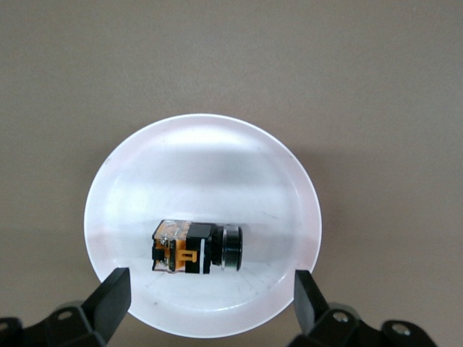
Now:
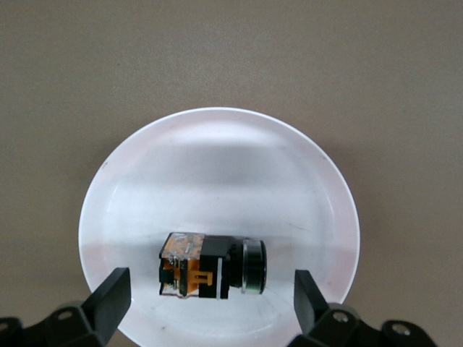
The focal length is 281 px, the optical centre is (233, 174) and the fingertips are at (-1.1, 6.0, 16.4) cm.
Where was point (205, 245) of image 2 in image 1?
[191, 229]
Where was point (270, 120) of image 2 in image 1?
[247, 125]
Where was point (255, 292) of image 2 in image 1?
[233, 269]
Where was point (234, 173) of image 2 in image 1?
[217, 170]
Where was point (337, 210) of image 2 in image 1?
[304, 203]
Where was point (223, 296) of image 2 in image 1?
[206, 272]
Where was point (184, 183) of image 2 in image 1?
[175, 178]
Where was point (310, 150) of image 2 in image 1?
[281, 151]
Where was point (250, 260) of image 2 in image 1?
[228, 242]
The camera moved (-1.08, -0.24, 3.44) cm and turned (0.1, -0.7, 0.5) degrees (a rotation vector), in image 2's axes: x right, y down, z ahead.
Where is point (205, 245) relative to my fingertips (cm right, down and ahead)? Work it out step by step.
Same point in image 1: (191, 229)
Lens distortion: small
Without the rotation = (191, 229) rotated by (-0.1, 0.7, -0.5) degrees = (195, 230)
Parallax in y = 230 - 245 = -15 px
Pixels from centre = 230 - 174 = 56 px
Depth = (focal length * move down - pixels from centre * move ahead) / parallax = (281 * (-0.24) - 56 * 3.44) / (-15) = (-67.44 - 192.64) / (-15) = -260.08 / (-15) = 17.3 cm
Right of the camera = (x - centre x) * depth / focal length = (205 - 233) * 17.3 / 281 = -1.7 cm
Down from the camera = (y - centre y) * depth / focal length = (245 - 174) * 17.3 / 281 = 4.4 cm
Offset = (right, down, depth) - fingertips = (-1.7, 4.4, 17.3) - (-1.1, 6.0, 16.4) = (-0.6, -1.6, 0.9) cm
Between the fingers? maybe
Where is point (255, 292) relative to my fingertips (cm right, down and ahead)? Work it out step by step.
Same point in image 1: (233, 269)
Lens distortion: small
Without the rotation = (233, 269) rotated by (-0.1, 0.7, -0.5) degrees = (237, 270)
Parallax in y = 270 - 292 = -22 px
Pixels from centre = 270 - 174 = 96 px
Depth = (focal length * move down - pixels from centre * move ahead) / parallax = (281 * (-0.24) - 96 * 3.44) / (-22) = (-67.44 - 330.24) / (-22) = -397.68 / (-22) = 18.1 cm
Right of the camera = (x - centre x) * depth / focal length = (255 - 233) * 18.1 / 281 = 1.4 cm
Down from the camera = (y - centre y) * depth / focal length = (292 - 174) * 18.1 / 281 = 7.6 cm
Offset = (right, down, depth) - fingertips = (1.4, 7.6, 18.1) - (-1.1, 6.0, 16.4) = (2.5, 1.6, 1.7) cm
Between the fingers? no
